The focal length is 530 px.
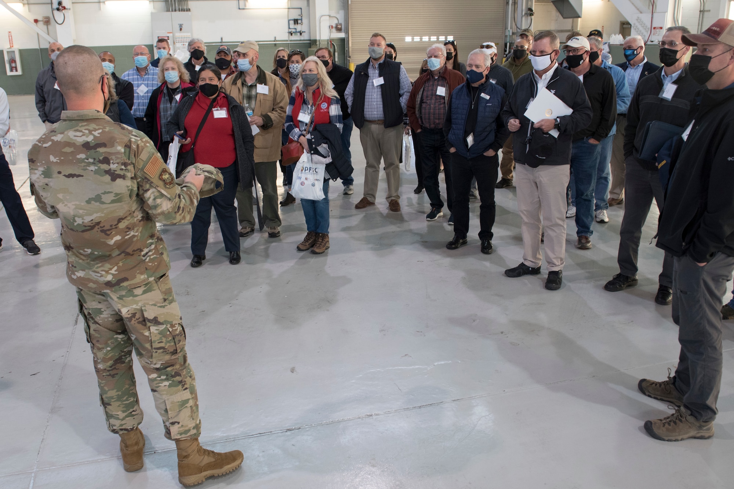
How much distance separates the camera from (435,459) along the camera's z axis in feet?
7.30

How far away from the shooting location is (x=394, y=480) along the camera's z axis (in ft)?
6.97

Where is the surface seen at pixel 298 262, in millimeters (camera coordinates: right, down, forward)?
(-572, 151, 4469)

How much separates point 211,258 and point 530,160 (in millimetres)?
2725

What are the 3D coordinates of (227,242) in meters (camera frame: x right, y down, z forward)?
(-1.16, -0.02, 4.44)

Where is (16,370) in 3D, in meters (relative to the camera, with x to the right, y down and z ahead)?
(-1.95, 0.70, 2.96)

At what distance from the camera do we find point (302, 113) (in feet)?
14.7

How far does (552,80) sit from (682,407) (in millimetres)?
2233

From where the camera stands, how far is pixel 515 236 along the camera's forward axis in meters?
4.91

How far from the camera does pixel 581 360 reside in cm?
292

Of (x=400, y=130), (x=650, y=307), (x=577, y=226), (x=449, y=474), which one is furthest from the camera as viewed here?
(x=400, y=130)

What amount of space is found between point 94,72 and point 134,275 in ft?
2.35

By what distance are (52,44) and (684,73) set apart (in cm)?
654

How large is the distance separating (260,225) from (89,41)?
1433cm

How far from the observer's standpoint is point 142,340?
1978mm

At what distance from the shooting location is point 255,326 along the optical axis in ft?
11.1

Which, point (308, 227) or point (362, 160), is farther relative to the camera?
point (362, 160)

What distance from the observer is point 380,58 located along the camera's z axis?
18.0 ft

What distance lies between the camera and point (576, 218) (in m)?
4.68

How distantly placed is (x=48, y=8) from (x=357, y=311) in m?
17.2

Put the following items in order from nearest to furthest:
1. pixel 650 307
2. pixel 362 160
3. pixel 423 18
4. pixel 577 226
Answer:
pixel 650 307 < pixel 577 226 < pixel 362 160 < pixel 423 18

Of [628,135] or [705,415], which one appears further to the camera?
[628,135]

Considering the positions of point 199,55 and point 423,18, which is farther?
point 423,18
